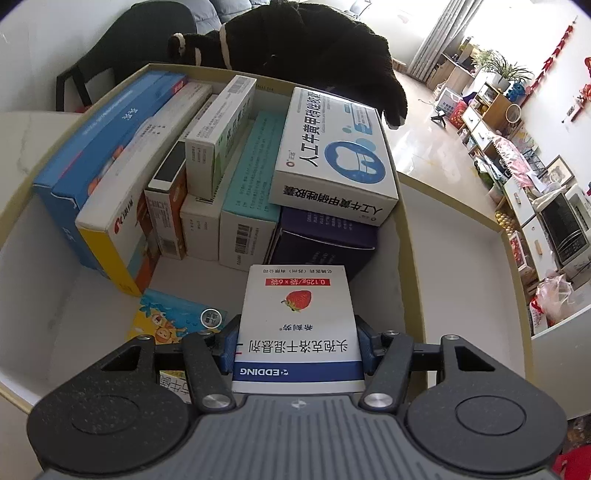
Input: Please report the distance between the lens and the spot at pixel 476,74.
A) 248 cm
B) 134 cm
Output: A)
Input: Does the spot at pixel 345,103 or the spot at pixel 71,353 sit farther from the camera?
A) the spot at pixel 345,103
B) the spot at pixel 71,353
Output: A)
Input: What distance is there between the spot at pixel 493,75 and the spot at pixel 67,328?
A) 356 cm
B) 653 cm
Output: A)
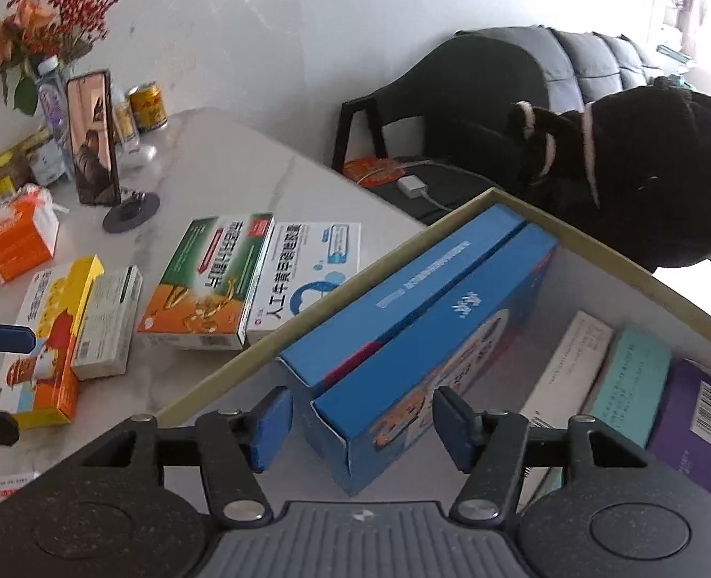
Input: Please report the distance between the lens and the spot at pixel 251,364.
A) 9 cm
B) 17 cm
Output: B)
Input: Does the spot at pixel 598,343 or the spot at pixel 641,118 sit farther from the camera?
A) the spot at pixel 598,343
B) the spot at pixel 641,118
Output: B)
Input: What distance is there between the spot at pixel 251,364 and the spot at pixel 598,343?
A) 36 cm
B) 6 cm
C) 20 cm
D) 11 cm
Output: C)
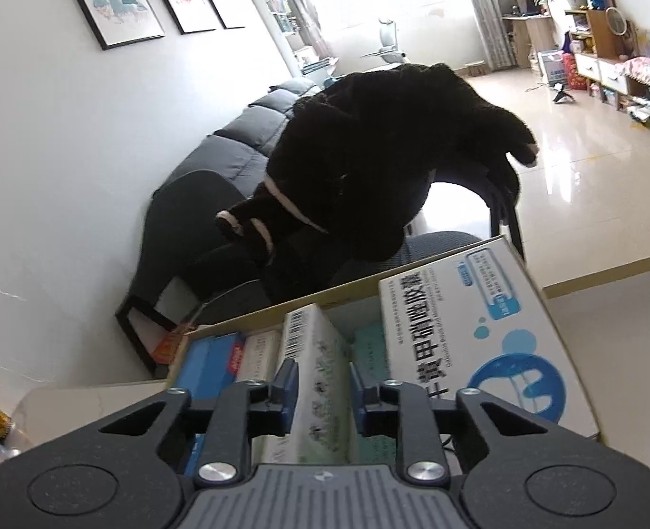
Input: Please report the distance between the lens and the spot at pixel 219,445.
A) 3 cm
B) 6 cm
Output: B)
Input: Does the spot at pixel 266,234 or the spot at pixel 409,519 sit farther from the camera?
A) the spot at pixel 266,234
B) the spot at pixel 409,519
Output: A)
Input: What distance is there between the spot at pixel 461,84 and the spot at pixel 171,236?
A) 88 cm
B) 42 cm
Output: A)
